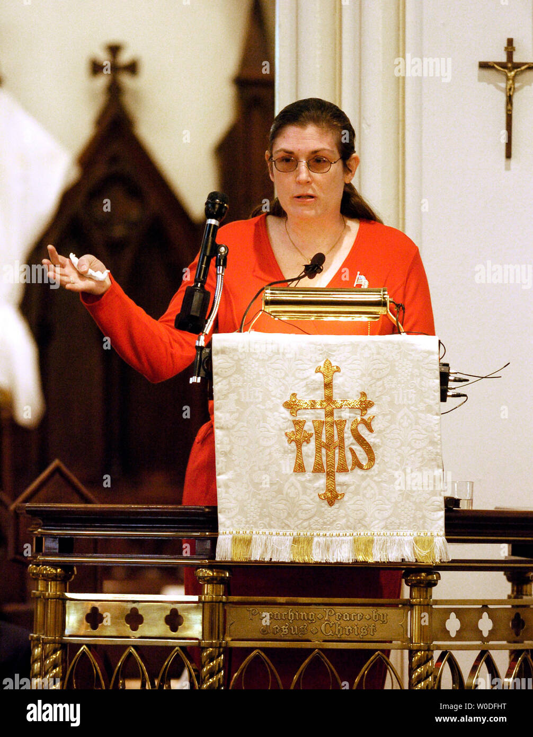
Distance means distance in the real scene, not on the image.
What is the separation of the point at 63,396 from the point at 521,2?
3011mm

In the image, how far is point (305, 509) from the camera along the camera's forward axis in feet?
16.6

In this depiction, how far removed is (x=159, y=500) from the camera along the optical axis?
9.62 metres

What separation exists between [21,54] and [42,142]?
1.55ft

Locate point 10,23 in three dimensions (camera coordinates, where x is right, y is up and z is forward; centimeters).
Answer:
(-132, 177, 977)

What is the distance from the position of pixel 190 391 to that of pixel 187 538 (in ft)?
15.4

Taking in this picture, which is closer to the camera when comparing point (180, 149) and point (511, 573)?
point (511, 573)

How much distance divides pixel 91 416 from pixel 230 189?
1.38m

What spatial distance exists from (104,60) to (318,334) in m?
4.15

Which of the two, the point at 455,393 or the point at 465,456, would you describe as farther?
the point at 465,456

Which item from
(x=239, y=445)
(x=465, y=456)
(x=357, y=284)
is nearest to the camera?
(x=239, y=445)

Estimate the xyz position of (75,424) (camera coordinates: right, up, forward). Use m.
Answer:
(-0.97, -0.29, 9.68)

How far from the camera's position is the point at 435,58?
29.8 feet

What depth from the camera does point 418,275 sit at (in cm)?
629

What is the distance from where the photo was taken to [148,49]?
32.2ft

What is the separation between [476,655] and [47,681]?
398 centimetres

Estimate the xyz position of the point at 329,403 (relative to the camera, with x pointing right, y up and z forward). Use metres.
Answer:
(0.17, -0.09, 5.11)

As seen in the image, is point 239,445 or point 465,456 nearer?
point 239,445

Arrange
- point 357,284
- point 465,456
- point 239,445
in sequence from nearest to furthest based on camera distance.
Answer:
1. point 239,445
2. point 357,284
3. point 465,456

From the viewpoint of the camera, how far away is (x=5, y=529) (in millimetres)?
9336

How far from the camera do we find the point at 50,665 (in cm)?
507

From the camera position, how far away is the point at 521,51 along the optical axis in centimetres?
913

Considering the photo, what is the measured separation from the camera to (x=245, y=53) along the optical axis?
32.3 feet
